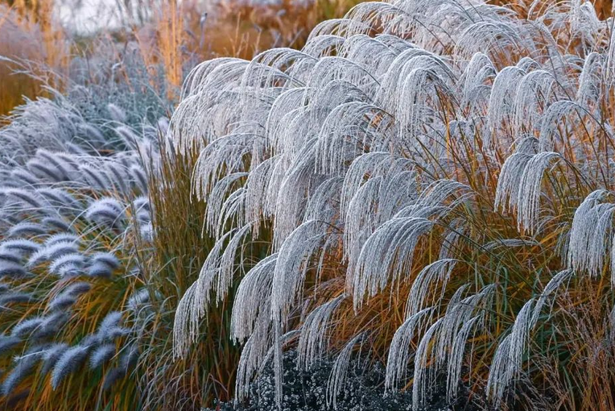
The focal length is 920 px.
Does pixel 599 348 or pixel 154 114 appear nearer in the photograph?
pixel 599 348

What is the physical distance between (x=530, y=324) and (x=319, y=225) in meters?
0.73

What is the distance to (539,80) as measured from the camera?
2699mm

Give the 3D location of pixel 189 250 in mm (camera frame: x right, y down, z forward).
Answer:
(-440, 167, 3427)

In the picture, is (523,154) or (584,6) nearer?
(523,154)

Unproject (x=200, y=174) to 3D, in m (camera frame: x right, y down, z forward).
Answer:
(-0.37, -0.11, 3.17)

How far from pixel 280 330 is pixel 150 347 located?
841mm

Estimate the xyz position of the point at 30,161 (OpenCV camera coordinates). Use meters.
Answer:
(-1.39, -0.22, 4.59)

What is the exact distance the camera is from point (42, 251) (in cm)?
374

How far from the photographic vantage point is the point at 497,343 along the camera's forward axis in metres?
2.69

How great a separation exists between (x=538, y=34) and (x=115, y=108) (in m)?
2.91

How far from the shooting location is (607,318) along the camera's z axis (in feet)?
8.32

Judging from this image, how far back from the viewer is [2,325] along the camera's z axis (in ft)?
13.0

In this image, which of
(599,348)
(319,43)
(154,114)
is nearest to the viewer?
(599,348)

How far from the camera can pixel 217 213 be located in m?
3.24

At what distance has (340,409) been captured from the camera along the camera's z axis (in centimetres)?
293

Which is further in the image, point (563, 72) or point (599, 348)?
point (563, 72)

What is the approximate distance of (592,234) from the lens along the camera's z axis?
2.41m

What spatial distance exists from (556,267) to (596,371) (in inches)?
17.4

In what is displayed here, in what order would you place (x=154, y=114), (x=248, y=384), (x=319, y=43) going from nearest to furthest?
1. (x=248, y=384)
2. (x=319, y=43)
3. (x=154, y=114)

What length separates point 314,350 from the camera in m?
3.06

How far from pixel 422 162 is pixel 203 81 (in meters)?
0.84

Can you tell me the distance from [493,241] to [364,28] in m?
1.02
